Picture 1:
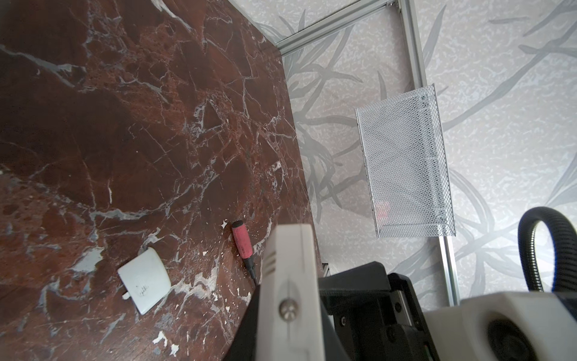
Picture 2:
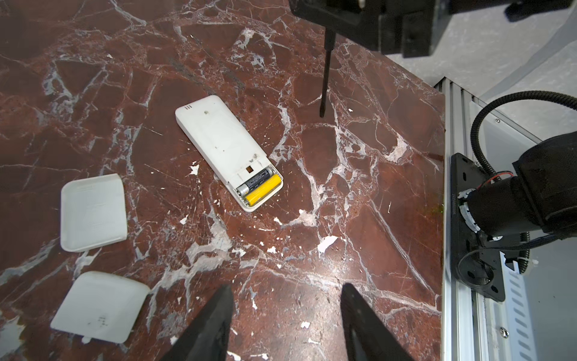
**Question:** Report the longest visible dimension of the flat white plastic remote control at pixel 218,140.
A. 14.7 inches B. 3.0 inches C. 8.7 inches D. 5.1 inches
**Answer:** D. 5.1 inches

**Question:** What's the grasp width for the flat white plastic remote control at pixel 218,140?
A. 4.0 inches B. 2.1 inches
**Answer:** B. 2.1 inches

